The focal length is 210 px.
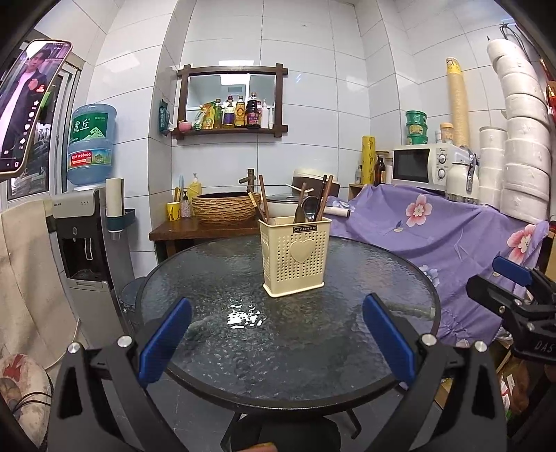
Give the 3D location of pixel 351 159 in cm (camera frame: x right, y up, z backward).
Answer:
(57.7, 59.0, -151.1)

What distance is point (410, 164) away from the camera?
3.311 feet

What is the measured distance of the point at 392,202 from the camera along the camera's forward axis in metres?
1.055

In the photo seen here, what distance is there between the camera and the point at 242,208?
1.048 meters

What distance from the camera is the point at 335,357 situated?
0.269 meters

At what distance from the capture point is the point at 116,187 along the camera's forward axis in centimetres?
70.1

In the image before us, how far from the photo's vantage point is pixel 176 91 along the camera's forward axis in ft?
3.683

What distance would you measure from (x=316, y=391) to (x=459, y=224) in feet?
2.630

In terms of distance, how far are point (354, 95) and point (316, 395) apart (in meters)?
1.851

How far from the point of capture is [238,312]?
0.387 m

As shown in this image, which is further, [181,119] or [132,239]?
[181,119]

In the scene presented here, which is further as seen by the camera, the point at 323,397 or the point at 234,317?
the point at 234,317

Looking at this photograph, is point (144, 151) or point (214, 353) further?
point (144, 151)

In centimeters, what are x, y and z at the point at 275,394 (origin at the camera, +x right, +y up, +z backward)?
(-0.3, -19.8, -21.0)

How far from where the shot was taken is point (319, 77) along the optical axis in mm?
1284

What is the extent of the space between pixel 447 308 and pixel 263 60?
1833 millimetres

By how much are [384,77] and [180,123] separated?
151.4cm

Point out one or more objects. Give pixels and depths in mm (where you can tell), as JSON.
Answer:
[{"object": "cream perforated plastic utensil holder", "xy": [294, 256], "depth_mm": 430}, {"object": "round textured-glass bench", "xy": [215, 344]}]
